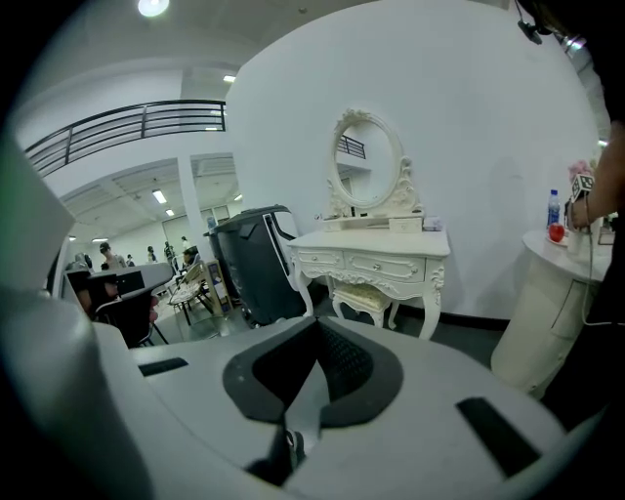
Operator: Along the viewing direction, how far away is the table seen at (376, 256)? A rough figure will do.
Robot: Approximately 63 cm.
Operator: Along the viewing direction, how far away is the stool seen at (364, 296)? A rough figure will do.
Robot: Approximately 82 cm.
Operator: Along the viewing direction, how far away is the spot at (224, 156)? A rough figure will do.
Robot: Approximately 225 cm.
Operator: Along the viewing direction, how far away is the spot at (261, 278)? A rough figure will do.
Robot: Approximately 111 cm.
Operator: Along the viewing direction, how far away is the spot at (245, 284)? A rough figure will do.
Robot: Approximately 107 cm.
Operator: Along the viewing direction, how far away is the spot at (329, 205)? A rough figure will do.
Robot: Approximately 117 cm.
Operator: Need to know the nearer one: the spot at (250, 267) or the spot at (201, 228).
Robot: The spot at (250, 267).
